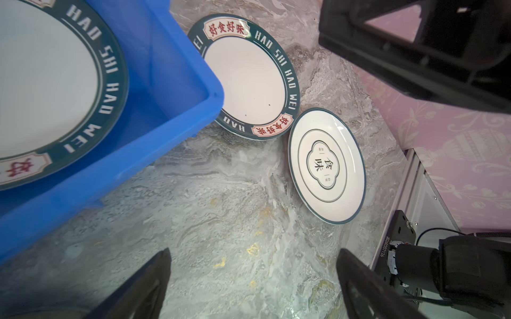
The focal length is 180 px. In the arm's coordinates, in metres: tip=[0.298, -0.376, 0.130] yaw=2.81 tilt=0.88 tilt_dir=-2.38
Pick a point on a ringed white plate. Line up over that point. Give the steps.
Ringed white plate: at (327, 168)
Where the gripper would land: (199, 236)
Gap right in the picture: about 0.209 m
Gap up in the picture: about 0.089 m
Picture right, in the arm's axes = (cos(yaw), sin(yaw)) = (cos(2.81), sin(2.81)) = (-0.946, 0.326)
Picture up, in the arm's axes = (-sin(yaw), cos(yaw)) = (-0.326, -0.946)
Move = gap right * picture right + gap up * picture up = 0.209 * (-0.946, 0.326) + 0.089 * (-0.326, -0.946) = (-0.227, -0.016) m
New position = tip + move = (0.298, -0.376) + (-0.227, -0.016) = (0.071, -0.392) m
Distance to move = sqrt((-0.227)^2 + (-0.016)^2) = 0.228 m
Lined up already (within 0.02 m)? 0.228 >= 0.02, so no
